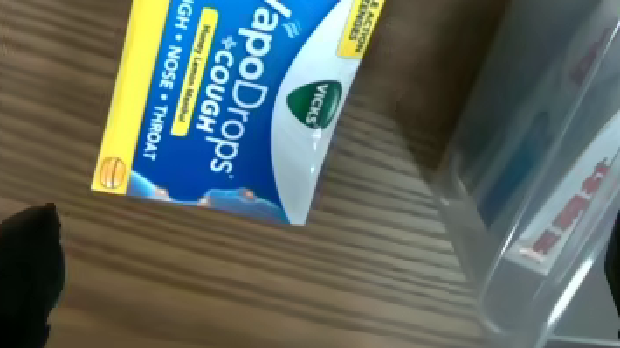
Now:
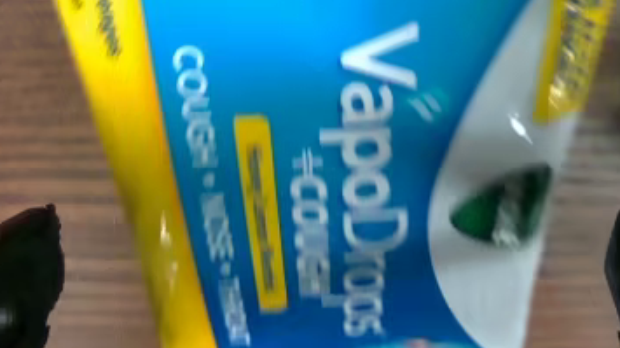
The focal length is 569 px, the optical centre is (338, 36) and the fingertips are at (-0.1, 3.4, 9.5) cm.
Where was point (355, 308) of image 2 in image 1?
[221, 151]
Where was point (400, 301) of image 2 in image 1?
[247, 152]
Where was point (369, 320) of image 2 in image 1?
[226, 164]
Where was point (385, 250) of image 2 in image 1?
[249, 112]
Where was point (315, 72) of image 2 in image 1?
out of view
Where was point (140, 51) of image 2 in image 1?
out of view
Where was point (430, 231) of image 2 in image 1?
[275, 105]
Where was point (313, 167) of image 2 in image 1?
[230, 47]
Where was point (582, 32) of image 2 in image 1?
[367, 18]
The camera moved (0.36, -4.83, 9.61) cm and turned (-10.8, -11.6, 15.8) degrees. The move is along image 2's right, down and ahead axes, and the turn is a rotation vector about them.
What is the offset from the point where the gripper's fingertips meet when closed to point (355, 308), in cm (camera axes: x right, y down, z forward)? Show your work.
In image 1: (221, 151)
Lens distortion: small
Without the rotation = (221, 151) rotated by (10.8, 11.6, -15.8) degrees = (358, 53)
Disparity in y = 53 − 308 = -255 px
Pixels from centre = 53 − 36 = 17 px
Depth = (focal length × move down − pixels from centre × move ahead) / disparity = (569 × (-4.83) − 17 × 9.61) / (-255) = (-2748.27 − 163.37) / (-255) = -2911.64 / (-255) = 11.4 cm
Right of the camera = (x − centre x) × depth / focal length = (355 − 338) × 11.4 / 569 = 0.3 cm
Down from the camera = (y − centre y) × depth / focal length = (308 − 36) × 11.4 / 569 = 5.4 cm
From the fingertips = (right, down, depth) − fingertips = (0.3, 5.4, 11.4) − (-0.1, 3.4, 9.5) = (0.4, 2.0, 1.9) cm
Between the fingers? no
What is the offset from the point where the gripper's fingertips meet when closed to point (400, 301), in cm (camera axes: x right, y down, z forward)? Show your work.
In image 1: (247, 152)
Lens distortion: small
Without the rotation = (247, 152) rotated by (10.8, 11.6, -15.8) degrees = (382, 48)
Disparity in y = 48 − 301 = -253 px
Pixels from centre = 48 − 36 = 12 px
Depth = (focal length × move down − pixels from centre × move ahead) / disparity = (569 × (-4.83) − 12 × 9.61) / (-253) = (-2748.27 − 115.32) / (-253) = -2863.59 / (-253) = 11.3 cm
Right of the camera = (x − centre x) × depth / focal length = (400 − 338) × 11.3 / 569 = 1.2 cm
Down from the camera = (y − centre y) × depth / focal length = (301 − 36) × 11.3 / 569 = 5.3 cm
From the fingertips = (right, down, depth) − fingertips = (1.2, 5.3, 11.3) − (-0.1, 3.4, 9.5) = (1.3, 1.9, 1.8) cm
Between the fingers? no
